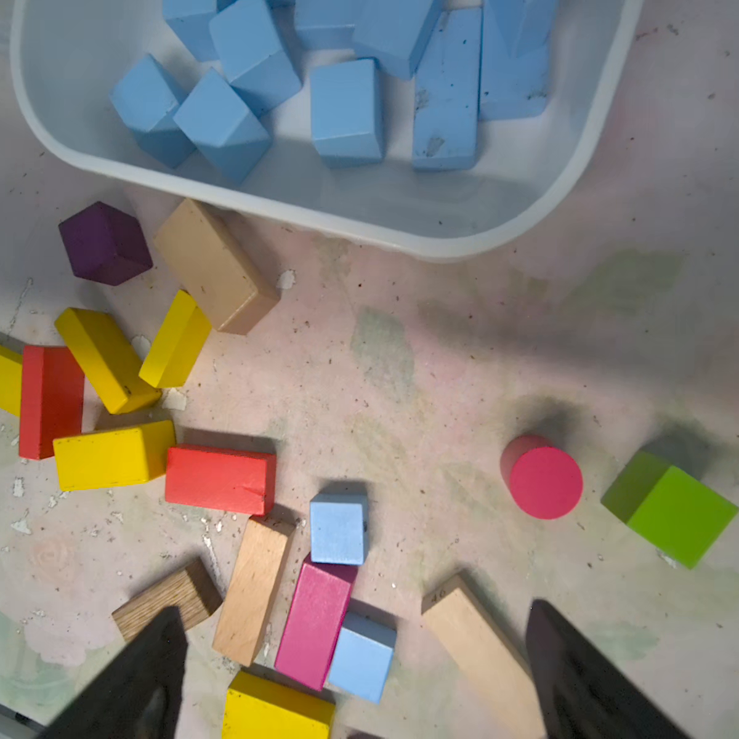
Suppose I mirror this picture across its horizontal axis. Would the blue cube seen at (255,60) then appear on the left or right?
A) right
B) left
B)
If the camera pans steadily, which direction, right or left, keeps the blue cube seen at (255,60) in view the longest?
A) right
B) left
B)
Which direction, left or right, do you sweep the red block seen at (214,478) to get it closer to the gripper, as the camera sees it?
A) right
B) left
A)
